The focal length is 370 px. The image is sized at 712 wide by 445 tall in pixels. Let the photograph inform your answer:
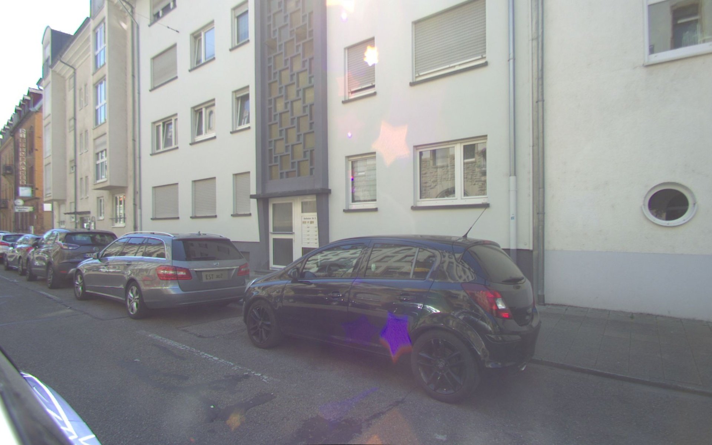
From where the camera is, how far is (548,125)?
267 inches

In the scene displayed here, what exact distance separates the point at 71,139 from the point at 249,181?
20417 millimetres

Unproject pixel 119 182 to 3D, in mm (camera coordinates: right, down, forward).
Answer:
(-11154, -1819, 17854)

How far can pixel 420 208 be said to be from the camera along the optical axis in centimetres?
831

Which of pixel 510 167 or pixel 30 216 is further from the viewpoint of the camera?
pixel 30 216

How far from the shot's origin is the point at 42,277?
10.2 metres

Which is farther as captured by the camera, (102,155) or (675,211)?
(102,155)

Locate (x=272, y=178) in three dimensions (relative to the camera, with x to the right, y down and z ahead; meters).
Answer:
(-2.47, -1.32, 11.68)

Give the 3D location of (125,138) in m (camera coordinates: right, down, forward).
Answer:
(-11.03, -3.91, 18.09)

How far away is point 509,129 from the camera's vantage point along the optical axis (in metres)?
7.18

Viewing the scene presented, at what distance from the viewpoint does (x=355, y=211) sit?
30.8 feet

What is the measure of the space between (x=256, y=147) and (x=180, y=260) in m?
6.26

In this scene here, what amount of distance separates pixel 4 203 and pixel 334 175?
5327cm

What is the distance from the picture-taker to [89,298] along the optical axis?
806 centimetres

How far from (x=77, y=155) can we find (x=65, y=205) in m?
4.35

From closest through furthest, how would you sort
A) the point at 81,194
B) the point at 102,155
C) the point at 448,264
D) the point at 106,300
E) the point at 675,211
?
the point at 448,264
the point at 675,211
the point at 106,300
the point at 102,155
the point at 81,194

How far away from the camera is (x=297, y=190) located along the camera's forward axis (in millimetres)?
10606

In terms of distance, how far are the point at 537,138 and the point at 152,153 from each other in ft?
51.5

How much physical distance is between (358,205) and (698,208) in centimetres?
641

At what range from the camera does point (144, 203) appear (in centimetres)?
1684

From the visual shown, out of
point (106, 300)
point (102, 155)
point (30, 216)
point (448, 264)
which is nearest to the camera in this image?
point (448, 264)

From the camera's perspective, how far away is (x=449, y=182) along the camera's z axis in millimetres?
8374

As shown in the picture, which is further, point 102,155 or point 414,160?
point 102,155
